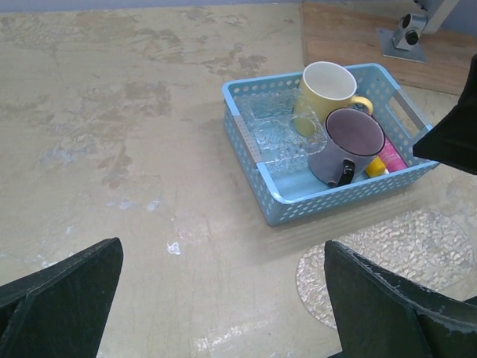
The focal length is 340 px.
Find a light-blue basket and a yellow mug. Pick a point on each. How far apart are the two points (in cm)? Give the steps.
Light-blue basket: pixel (304, 198), depth ≈ 41.3 cm
Yellow mug: pixel (328, 85), depth ≈ 52.6 cm
Offset across the image ≈ 18.2 cm
Depth offset = 52.6 - 41.3 = 11.3 cm
Total distance = sqrt(offset across the image^2 + depth offset^2) = sqrt(18.2^2 + 11.3^2) = 21.4 cm
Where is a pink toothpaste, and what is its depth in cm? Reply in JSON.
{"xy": [390, 157], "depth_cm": 54.3}
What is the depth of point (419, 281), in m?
0.469
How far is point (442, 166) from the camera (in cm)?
59.3
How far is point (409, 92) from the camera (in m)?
0.686
